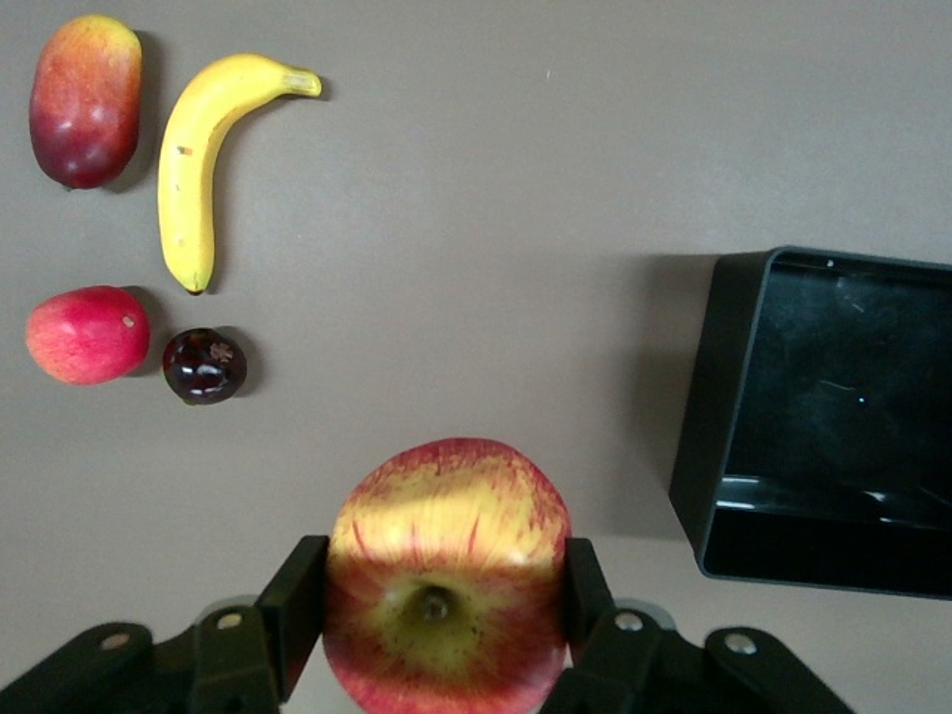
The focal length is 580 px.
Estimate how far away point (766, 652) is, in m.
0.101
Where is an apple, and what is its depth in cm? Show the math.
Location: (448, 549)
Endpoints: (325, 572), (563, 580)
Size in the image = sqrt((563 - 325)^2 + (580 - 572)^2) = 238 px
Actual size ≈ 5.8 cm
Distance from the camera = focal length * actual size / size in the image = 580 * 5.8 / 238 = 14.1 cm
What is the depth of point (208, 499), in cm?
51.1
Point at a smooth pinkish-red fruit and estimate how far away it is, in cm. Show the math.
Location: (87, 335)
Endpoints: (76, 291), (99, 382)
Size in the image = sqrt((99 - 76)^2 + (382 - 291)^2) = 94 px
Actual size ≈ 6.9 cm
Distance from the camera = focal length * actual size / size in the image = 580 * 6.9 / 94 = 42.6 cm
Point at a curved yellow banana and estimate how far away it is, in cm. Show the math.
Location: (240, 82)
Endpoints: (162, 245), (270, 60)
Size in the image = sqrt((270 - 162)^2 + (245 - 60)^2) = 214 px
Actual size ≈ 15.8 cm
Distance from the camera = focal length * actual size / size in the image = 580 * 15.8 / 214 = 42.8 cm
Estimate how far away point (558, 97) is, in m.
0.443
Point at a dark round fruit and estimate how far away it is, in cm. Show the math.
Location: (203, 363)
Endpoints: (204, 327), (204, 403)
Size in the image = 403 - 327 = 76 px
Actual size ≈ 5.9 cm
Distance from the camera = focal length * actual size / size in the image = 580 * 5.9 / 76 = 45.0 cm
